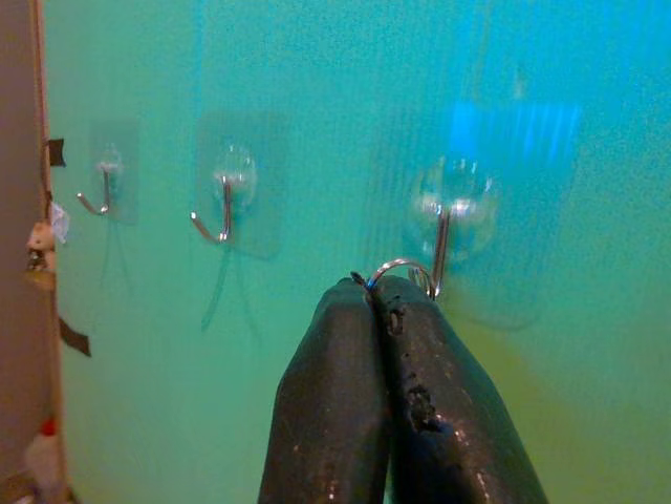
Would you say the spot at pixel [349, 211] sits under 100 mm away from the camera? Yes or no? No.
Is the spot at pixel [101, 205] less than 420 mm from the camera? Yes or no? Yes.
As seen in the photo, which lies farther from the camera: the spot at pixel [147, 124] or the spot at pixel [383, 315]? The spot at pixel [147, 124].
